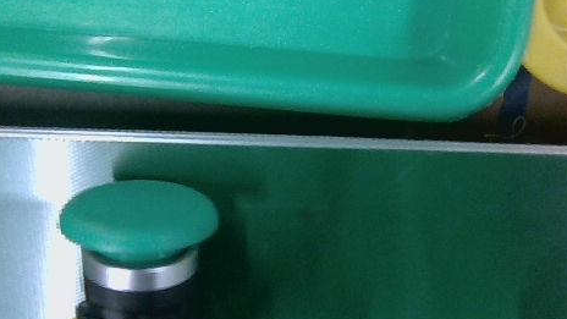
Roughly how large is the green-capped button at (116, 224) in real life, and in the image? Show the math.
Real size ≈ 3.8 cm
Edges: (61, 228), (217, 218)
Size in the image = sqrt((217 - 61)^2 + (228 - 218)^2) = 156 px
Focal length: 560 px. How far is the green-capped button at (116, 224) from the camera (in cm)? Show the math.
Distance = focal length * real size / size in the image = 560 * 3.8 / 156 = 13.6 cm
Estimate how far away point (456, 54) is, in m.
0.201
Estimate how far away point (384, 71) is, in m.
0.200
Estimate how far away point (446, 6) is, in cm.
20.7
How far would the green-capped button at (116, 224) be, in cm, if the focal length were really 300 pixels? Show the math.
Distance = focal length * real size / size in the image = 300 * 3.8 / 156 = 7.3 cm
